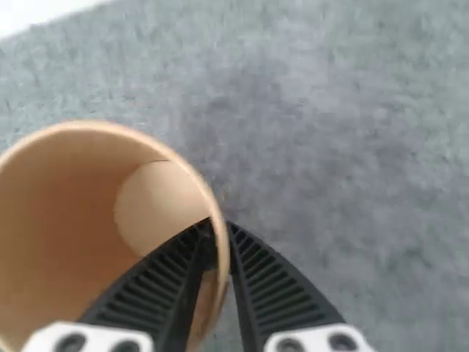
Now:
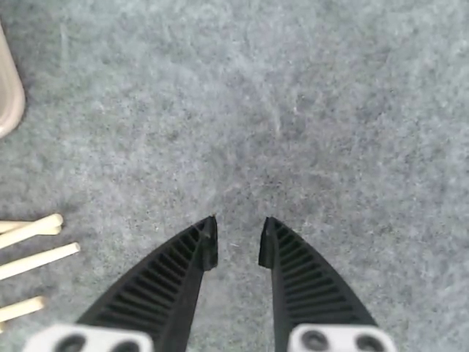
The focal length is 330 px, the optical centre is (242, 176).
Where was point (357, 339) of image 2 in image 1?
on the gripper
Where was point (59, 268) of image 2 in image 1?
out of view
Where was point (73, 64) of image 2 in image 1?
out of view
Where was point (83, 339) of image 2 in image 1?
on the gripper
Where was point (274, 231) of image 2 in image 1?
on the gripper
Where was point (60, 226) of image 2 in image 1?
out of view
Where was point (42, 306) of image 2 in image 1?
out of view
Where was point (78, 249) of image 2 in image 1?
out of view
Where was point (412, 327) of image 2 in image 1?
out of view
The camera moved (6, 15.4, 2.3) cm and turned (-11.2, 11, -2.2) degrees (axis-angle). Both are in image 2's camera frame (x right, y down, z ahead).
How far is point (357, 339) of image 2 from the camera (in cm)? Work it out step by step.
Match in image 1: it moves with the camera, so can't triangulate
Depth by eye ≈ 7.5 cm
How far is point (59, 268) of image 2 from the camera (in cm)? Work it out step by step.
Match in image 1: out of view, so can't triangulate
Depth by eye ≈ 15.1 cm
